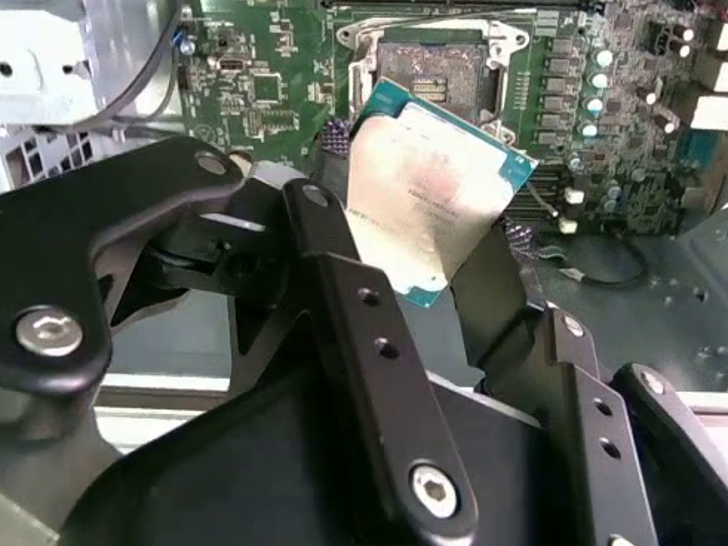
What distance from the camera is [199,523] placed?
0.186 ft

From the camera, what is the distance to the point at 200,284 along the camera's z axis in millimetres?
104

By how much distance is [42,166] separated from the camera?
0.311 m

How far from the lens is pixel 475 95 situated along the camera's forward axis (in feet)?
1.064

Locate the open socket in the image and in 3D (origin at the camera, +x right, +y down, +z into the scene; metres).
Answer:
(427, 52), at (0.035, -0.119, 0.313)

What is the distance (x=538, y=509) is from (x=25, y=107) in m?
0.271

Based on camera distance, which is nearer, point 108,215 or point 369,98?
point 108,215

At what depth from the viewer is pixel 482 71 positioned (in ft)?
1.039

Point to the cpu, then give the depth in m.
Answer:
(427,199), 0.145 m

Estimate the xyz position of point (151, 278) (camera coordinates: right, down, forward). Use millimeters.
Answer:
(-36, 1, 101)

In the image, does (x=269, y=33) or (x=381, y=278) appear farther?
(x=269, y=33)

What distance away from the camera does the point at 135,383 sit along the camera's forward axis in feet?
0.828

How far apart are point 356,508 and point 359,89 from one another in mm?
290

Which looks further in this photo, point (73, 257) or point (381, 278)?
point (381, 278)

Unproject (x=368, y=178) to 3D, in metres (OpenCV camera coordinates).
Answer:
(0.001, -0.023, 0.142)

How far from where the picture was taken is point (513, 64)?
31.6cm

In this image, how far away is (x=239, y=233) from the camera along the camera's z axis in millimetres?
105

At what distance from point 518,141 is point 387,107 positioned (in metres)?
0.225

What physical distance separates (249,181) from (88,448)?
0.201ft
